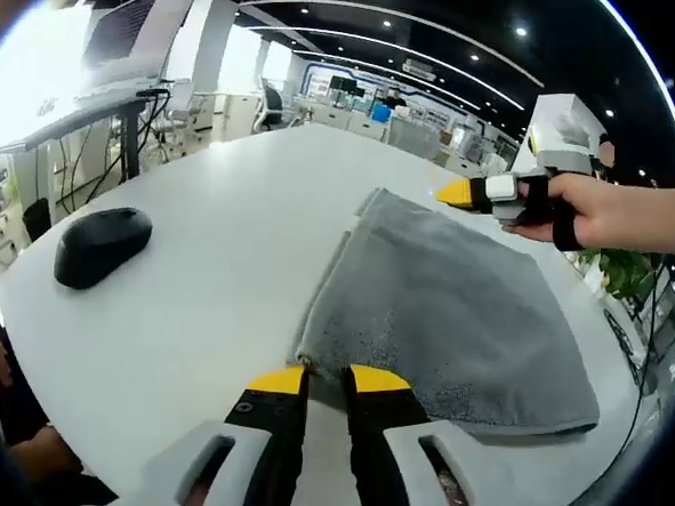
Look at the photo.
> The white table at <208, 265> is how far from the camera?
16.9cm
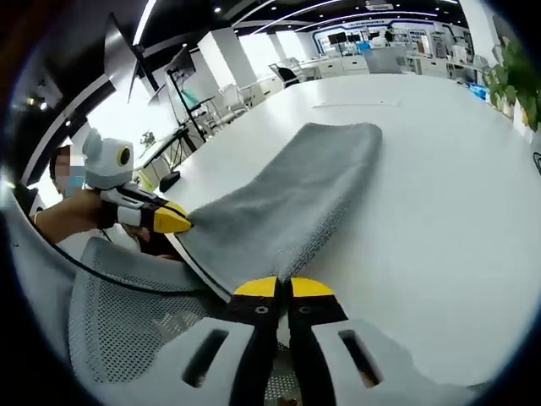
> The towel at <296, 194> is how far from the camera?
23.7cm
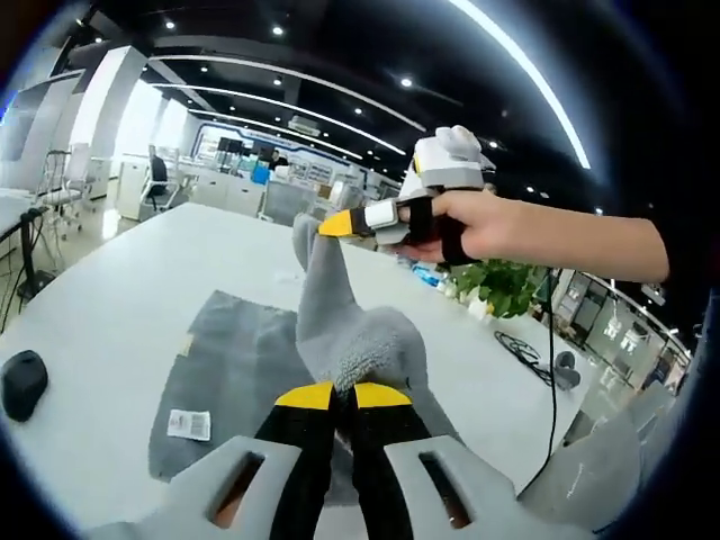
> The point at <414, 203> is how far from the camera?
21.3cm
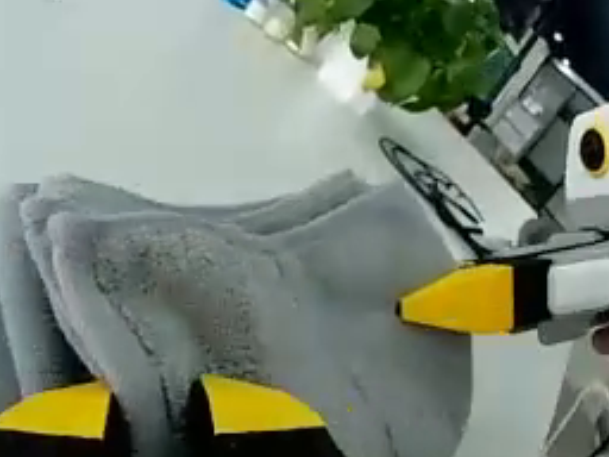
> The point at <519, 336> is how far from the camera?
58.3cm
